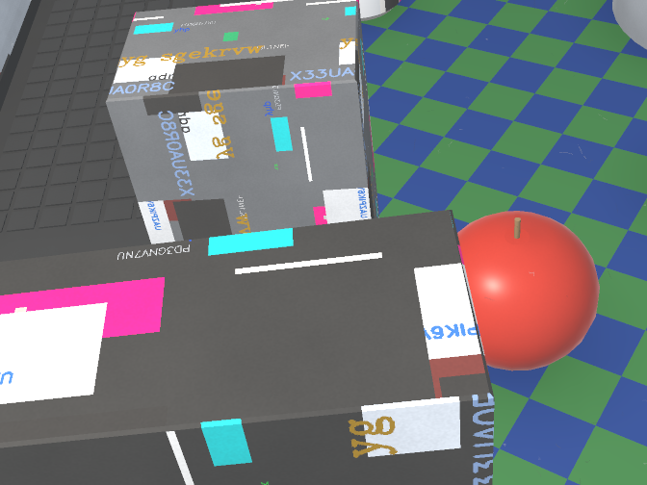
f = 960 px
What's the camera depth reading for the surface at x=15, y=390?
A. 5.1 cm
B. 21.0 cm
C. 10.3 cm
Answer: B
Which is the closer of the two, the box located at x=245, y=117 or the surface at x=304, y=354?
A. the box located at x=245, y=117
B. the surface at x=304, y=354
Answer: B
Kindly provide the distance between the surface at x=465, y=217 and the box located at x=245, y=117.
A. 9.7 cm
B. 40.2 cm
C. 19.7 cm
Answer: C
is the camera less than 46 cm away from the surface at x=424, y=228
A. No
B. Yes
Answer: B
